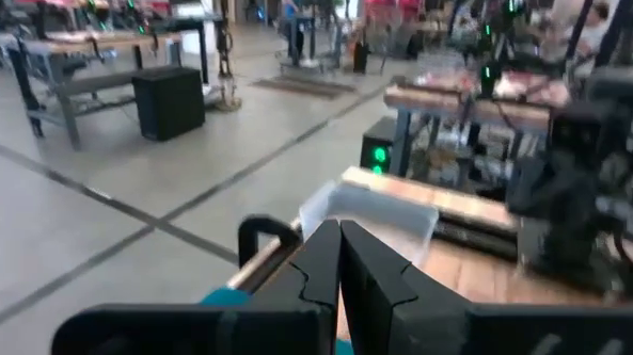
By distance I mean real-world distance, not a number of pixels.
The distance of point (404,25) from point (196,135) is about 3.7 meters.
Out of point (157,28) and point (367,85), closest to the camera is point (157,28).
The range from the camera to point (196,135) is 3.2 meters.
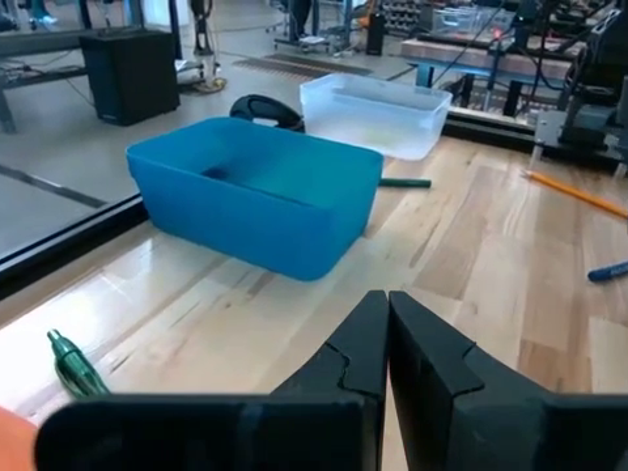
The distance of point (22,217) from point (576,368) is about 2.4 meters.
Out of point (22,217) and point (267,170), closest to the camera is point (267,170).
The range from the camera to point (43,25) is 3.4 meters.
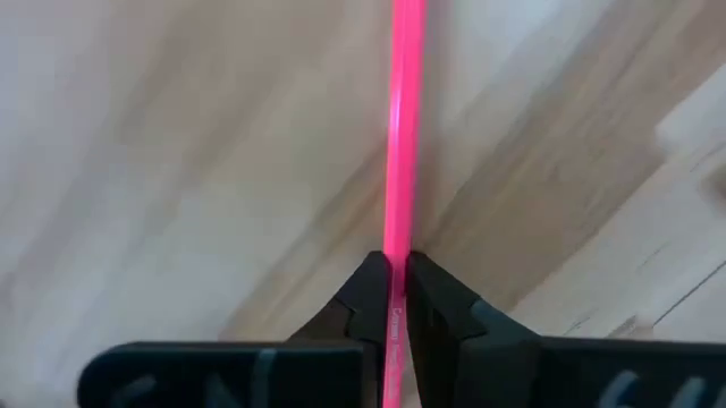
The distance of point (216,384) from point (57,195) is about 0.1 meters.
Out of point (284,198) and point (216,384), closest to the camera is point (216,384).
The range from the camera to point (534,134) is 0.1 meters.
